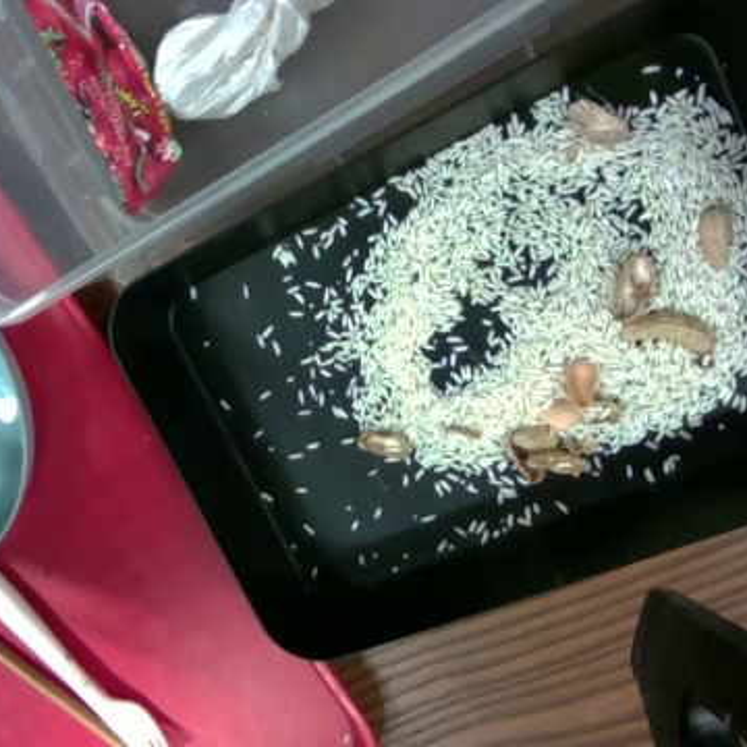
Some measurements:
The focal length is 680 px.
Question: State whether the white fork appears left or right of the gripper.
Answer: left

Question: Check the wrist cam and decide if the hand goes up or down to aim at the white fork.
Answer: down

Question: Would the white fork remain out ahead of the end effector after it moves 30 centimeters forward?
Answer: no

